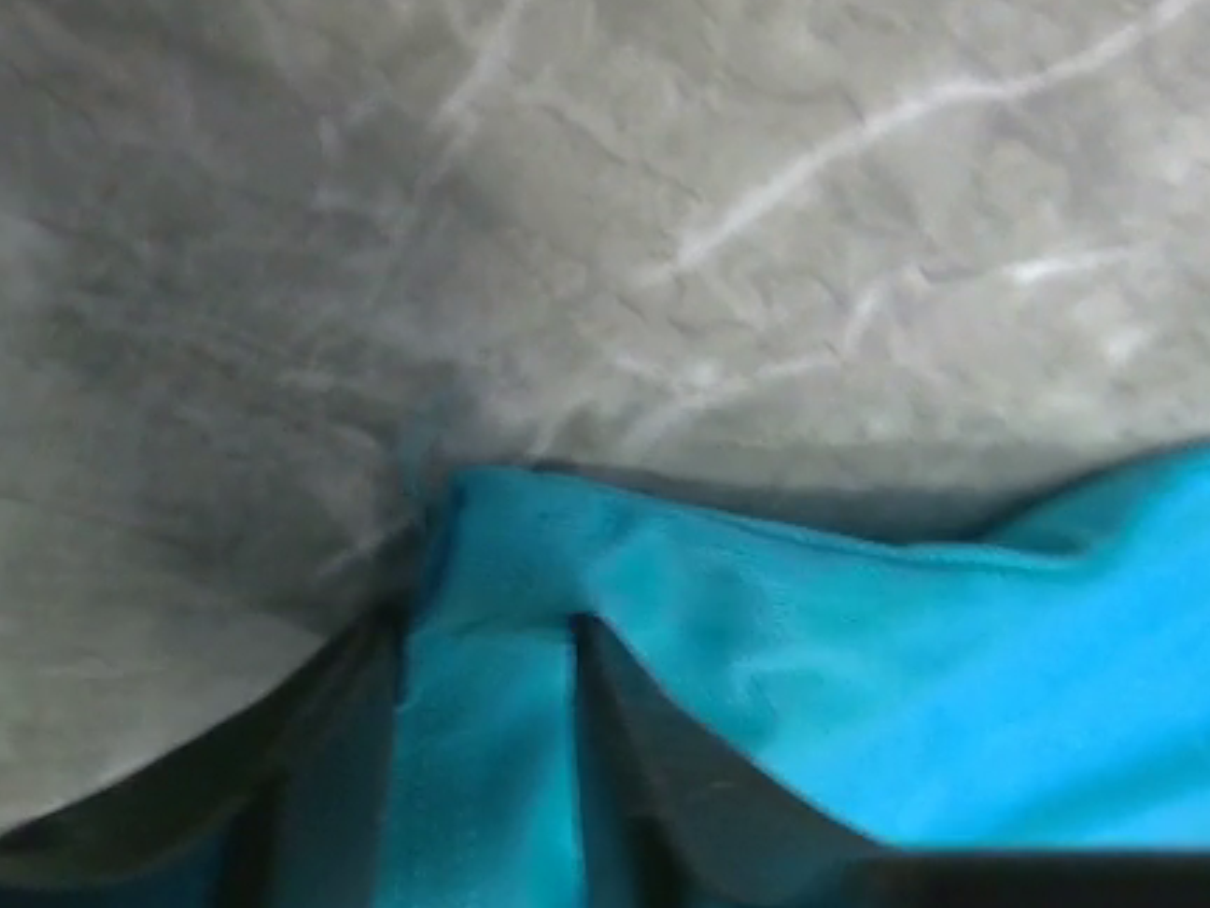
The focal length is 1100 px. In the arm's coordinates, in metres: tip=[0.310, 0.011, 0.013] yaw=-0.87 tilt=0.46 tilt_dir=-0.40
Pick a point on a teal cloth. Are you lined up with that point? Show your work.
Teal cloth: at (1172, 659)
Going straight down, the gripper lands at: (475, 629)
Error right in the image ≈ 0.157 m
Error up in the image ≈ -0.065 m
Image right, in the arm's axes = (cos(yaw), sin(yaw)) = (cos(-0.87), sin(-0.87)) = (0.645, -0.764)
Image up, in the arm's axes = (-sin(yaw), cos(yaw)) = (0.764, 0.645)
Move = error right × image right + error up × image up = 0.157 × (0.645, -0.764) + (-0.065) × (0.764, 0.645) = (0.052, -0.162) m
Target = tip + move = (0.310, 0.011) + (0.052, -0.162) = (0.362, -0.151) m
Length of the move = √(0.052² + (-0.162)²) = 0.170 m
Lined up (within 0.02 m)? 0.170 ≥ 0.02, so no
